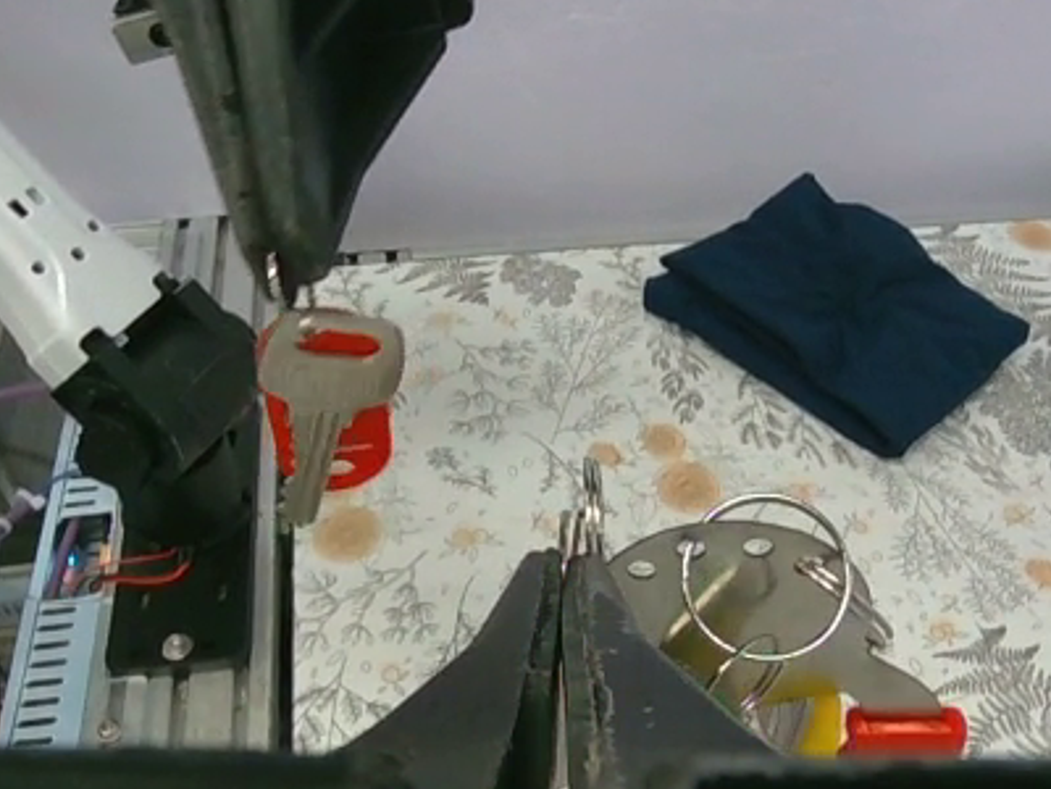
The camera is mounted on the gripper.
Prompt: Which half, top or bottom, does the dark blue cloth at 815,290 occupy after the frame is given a three-quarter turn clockwise? Answer in JSON.
Response: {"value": "top"}

Prompt: Suppose the dark blue cloth at 815,290 gets flicked horizontally so it leaves the picture as soon as possible. Does it go left or right? Answer in JSON.
Response: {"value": "right"}

